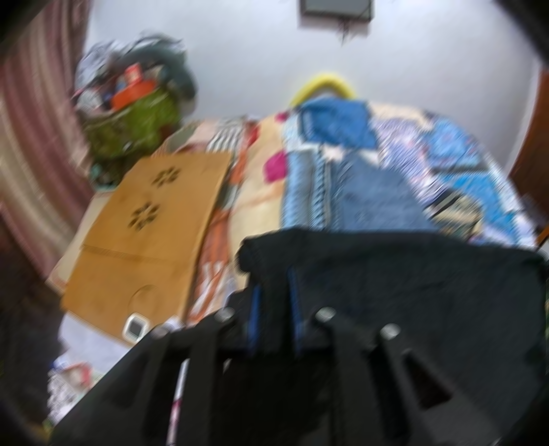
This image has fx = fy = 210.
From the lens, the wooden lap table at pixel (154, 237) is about 14.4in away.
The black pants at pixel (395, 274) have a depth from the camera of 6.3in.
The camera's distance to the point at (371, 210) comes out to 14.4in.
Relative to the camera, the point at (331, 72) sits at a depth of 40.3in.
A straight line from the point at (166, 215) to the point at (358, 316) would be 15.8in long.
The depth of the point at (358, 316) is 5.5in.
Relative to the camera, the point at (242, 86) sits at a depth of 44.8in.
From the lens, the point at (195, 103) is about 47.9in away.
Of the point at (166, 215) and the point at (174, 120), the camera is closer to the point at (166, 215).
